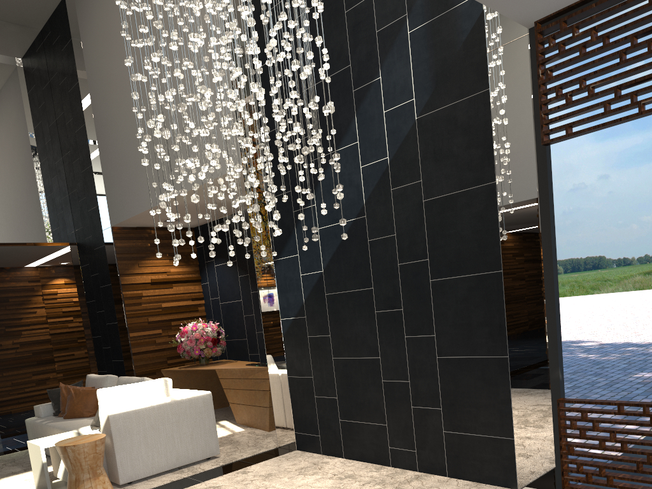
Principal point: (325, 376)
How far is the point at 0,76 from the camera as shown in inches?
311

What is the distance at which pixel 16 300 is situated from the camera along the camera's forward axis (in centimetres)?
1068

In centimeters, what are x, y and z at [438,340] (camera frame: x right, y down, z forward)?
(82, -26, 399)

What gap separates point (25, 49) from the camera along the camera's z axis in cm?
809

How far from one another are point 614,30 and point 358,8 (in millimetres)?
1978

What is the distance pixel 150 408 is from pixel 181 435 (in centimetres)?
40

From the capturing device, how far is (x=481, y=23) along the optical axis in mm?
3362

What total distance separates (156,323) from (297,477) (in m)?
4.50

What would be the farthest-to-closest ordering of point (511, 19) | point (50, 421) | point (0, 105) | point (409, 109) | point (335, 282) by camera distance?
1. point (0, 105)
2. point (50, 421)
3. point (335, 282)
4. point (409, 109)
5. point (511, 19)

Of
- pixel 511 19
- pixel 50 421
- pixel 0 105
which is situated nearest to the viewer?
pixel 511 19

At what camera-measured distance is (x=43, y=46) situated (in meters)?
8.26

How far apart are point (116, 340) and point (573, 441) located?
6.74 meters

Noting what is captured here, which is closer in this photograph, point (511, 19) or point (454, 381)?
point (511, 19)

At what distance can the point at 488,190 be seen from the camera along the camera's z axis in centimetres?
351

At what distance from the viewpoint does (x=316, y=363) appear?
16.4 feet

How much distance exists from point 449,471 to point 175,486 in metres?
2.30

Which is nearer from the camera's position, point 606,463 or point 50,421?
point 606,463

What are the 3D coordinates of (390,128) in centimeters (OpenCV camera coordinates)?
(47, -180, 397)

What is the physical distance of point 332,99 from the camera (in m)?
4.33

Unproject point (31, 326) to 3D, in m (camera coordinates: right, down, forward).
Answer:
(-5.83, -0.99, 10.88)

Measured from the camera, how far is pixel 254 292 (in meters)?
7.64

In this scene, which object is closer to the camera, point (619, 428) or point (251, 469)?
point (619, 428)

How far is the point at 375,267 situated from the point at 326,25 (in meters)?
1.89
